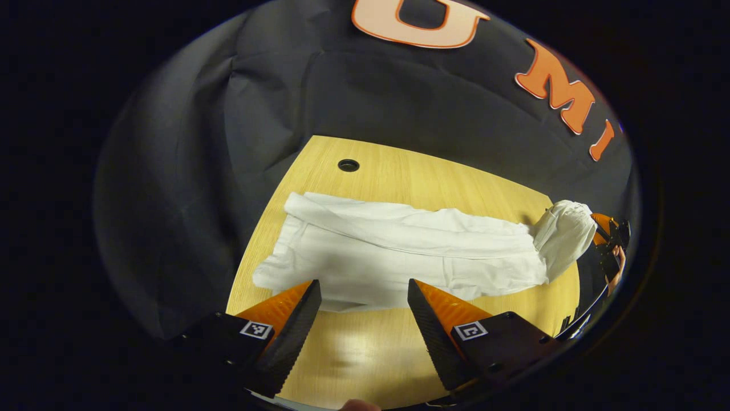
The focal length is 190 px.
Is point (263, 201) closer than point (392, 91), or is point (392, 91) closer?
point (392, 91)

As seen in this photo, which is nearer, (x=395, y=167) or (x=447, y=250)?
(x=447, y=250)

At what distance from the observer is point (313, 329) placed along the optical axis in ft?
0.684

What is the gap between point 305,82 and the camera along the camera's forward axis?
14.58 inches

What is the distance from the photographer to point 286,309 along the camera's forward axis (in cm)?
9.1

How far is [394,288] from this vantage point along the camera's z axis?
0.894 feet

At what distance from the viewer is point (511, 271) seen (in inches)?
11.93

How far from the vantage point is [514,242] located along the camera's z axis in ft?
1.236

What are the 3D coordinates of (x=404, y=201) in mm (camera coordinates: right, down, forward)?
(96, -21, 426)

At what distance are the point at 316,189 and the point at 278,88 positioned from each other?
1.080 ft

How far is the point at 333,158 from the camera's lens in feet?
1.672

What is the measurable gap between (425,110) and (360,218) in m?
0.389

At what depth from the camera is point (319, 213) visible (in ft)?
1.117

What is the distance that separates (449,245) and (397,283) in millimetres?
148

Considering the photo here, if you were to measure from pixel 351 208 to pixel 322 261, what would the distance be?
141mm

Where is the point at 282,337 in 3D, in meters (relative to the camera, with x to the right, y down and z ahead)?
(-0.040, 0.071, 0.062)

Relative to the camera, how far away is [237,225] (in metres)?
0.562

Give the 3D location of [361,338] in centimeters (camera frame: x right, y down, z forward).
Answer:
(-0.5, 21.7, 20.8)

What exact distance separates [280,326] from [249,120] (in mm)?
502

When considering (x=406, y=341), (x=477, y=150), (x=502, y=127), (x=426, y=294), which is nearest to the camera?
(x=426, y=294)

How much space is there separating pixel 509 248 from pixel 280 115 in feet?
2.411

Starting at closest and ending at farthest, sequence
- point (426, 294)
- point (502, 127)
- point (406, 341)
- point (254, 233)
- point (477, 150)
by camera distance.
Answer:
point (426, 294) → point (406, 341) → point (254, 233) → point (502, 127) → point (477, 150)

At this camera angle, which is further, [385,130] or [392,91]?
[385,130]
